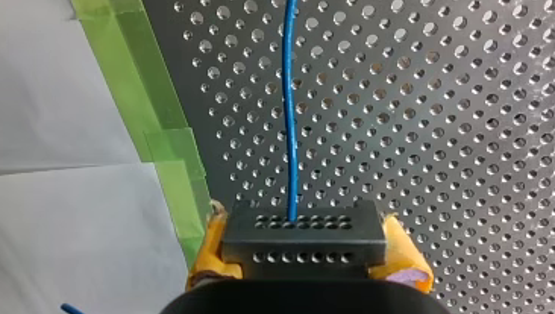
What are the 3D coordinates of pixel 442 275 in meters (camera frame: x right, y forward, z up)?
(0.153, 0.416, -0.110)

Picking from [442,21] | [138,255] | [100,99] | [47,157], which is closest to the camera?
[442,21]

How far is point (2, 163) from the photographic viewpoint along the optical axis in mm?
416

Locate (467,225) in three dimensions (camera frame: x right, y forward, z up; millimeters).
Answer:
(165, 389, -59)

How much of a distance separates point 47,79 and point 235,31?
15.6 centimetres

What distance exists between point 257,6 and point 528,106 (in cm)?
21.3

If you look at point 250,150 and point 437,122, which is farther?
point 250,150

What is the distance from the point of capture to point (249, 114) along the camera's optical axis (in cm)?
36.5

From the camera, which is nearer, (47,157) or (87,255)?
(47,157)

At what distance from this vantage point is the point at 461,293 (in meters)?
0.43

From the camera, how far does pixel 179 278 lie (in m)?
0.45

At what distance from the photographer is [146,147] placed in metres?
0.39

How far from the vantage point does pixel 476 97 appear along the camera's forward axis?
337 millimetres

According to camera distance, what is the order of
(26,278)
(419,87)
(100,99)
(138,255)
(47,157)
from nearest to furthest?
(419,87) < (100,99) < (47,157) < (138,255) < (26,278)

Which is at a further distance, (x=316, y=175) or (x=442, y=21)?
(x=316, y=175)

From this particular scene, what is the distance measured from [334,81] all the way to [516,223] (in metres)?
0.20

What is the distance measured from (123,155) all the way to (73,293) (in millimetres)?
199

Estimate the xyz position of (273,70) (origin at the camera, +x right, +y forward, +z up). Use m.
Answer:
(-0.003, 0.345, 0.065)

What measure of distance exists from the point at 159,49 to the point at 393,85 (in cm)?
17.6

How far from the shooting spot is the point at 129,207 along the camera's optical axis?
0.42m

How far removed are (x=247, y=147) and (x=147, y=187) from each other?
0.327 feet

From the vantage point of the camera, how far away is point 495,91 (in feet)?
1.09

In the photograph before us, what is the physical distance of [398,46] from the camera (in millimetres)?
326
